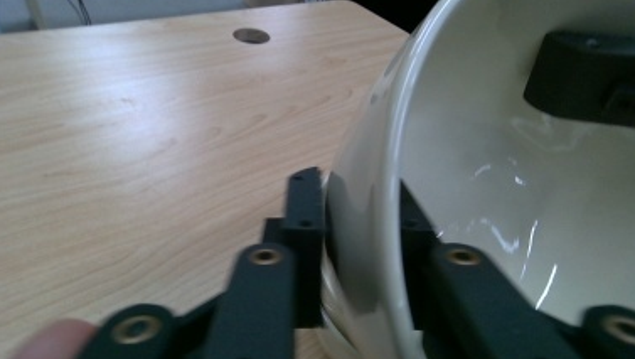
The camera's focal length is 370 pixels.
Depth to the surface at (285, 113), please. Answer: 37.1 cm
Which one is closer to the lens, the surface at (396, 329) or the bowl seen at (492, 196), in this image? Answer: The surface at (396, 329)
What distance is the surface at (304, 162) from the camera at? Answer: 32.4 cm
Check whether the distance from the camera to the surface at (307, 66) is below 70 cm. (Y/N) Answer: Y
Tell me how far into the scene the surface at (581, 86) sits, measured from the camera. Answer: 10.3 cm
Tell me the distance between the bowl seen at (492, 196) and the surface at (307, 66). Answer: 34.3 cm
